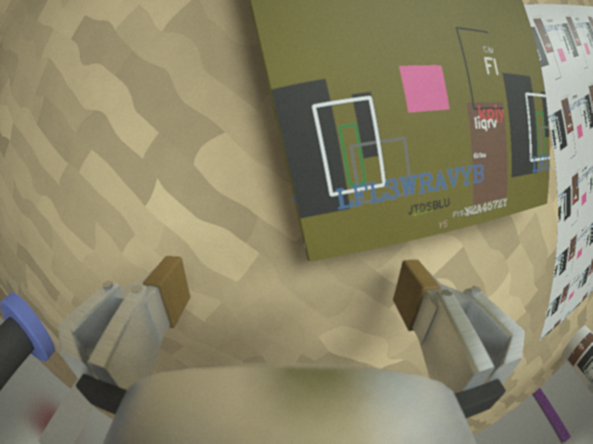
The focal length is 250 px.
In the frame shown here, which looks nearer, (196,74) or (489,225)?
(196,74)

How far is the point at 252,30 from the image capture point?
85mm

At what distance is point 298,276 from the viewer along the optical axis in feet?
0.409

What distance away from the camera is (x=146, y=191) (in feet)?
0.363

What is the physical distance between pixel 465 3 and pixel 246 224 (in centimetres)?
14.7

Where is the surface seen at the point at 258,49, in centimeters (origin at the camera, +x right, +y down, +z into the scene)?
(-1.6, -7.3, 8.9)

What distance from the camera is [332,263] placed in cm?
12.2

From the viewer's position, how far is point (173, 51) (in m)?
0.088

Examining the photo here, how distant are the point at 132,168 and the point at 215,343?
0.115 m

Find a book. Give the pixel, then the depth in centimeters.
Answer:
(404,116), 8.4 centimeters

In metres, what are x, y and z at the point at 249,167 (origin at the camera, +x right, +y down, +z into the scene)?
(-0.020, -0.023, 0.107)

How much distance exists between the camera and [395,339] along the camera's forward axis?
14.2 cm

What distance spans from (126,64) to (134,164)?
2.06 inches

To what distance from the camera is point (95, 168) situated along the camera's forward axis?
10.6 cm

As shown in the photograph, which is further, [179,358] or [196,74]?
[179,358]

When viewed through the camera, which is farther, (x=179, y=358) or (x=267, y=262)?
(x=179, y=358)

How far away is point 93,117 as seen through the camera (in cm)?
9.6

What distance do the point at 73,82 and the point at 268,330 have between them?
0.187m
